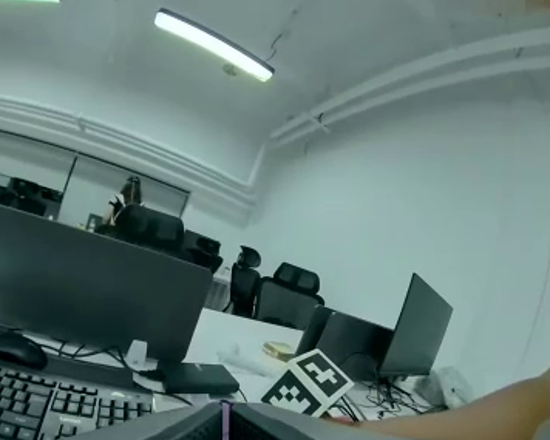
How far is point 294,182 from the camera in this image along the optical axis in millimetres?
3231

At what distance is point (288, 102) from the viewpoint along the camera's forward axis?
3128 millimetres

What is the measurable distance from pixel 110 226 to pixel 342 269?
1.812 meters

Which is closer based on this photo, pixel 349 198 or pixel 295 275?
pixel 295 275

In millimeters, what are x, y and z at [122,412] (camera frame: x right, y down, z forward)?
(-194, 244, 190)

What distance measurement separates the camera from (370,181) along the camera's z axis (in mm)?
2232

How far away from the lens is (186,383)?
0.360 m

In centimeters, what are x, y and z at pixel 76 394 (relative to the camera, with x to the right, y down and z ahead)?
(-26.0, 21.7, 17.7)

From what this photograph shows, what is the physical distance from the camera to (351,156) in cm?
257.2

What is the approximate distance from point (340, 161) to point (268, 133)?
54.27 inches

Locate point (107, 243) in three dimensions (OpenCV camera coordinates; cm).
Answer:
(-31.3, 2.8, 37.2)

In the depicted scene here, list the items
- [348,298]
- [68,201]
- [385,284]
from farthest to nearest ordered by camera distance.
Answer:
[68,201]
[348,298]
[385,284]

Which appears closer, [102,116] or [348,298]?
[348,298]

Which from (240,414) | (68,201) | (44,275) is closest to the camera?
(240,414)

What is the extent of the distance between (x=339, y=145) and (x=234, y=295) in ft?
6.782

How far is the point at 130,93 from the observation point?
2686 millimetres

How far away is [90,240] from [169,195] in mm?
3319

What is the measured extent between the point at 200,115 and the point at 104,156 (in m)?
1.455

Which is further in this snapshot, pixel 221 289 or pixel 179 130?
pixel 221 289

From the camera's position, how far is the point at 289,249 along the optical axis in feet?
9.029

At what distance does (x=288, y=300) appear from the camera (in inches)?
66.89

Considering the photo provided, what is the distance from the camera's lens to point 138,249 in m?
0.403

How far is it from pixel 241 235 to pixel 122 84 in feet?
9.170
